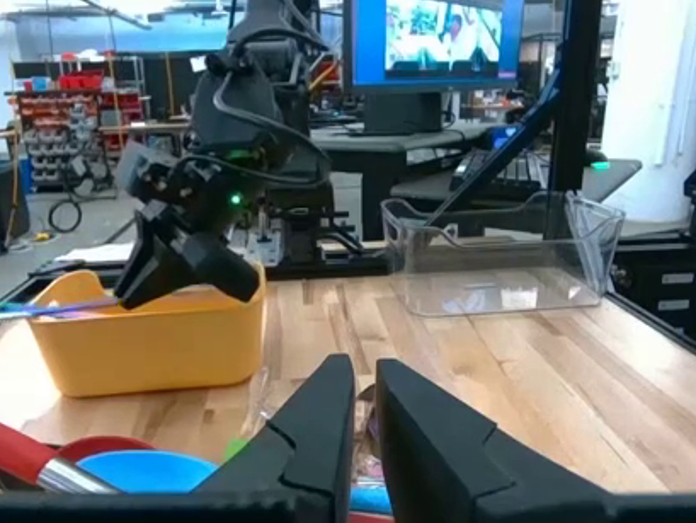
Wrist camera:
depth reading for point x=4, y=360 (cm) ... 53
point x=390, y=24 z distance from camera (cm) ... 106
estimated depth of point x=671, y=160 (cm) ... 366
